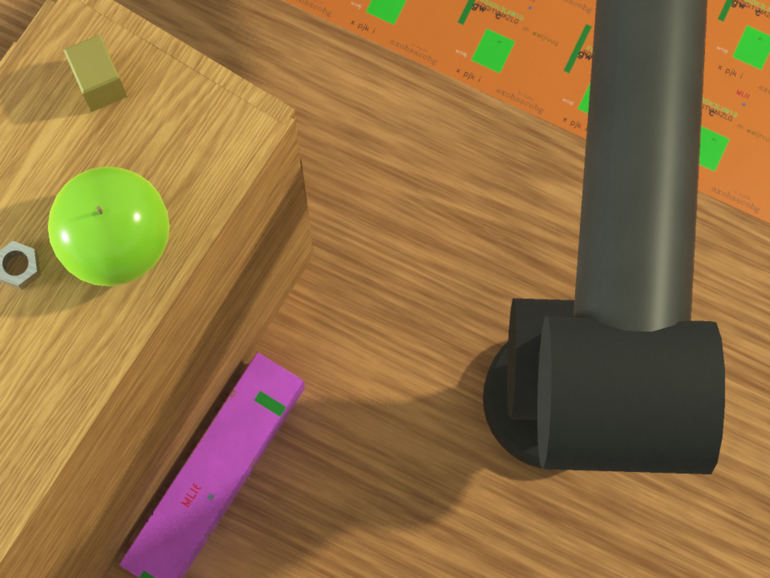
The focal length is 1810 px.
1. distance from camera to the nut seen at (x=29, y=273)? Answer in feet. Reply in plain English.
3.8 ft.
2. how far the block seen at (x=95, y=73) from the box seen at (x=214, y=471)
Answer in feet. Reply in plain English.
Around 1.4 ft, point to point.
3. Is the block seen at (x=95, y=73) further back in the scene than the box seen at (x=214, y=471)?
No.
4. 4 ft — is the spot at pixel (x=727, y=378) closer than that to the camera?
No.
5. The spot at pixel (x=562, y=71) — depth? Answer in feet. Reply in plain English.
Roughly 8.2 ft from the viewpoint.
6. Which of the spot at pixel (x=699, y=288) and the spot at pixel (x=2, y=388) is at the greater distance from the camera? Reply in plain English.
Farther: the spot at pixel (x=699, y=288)
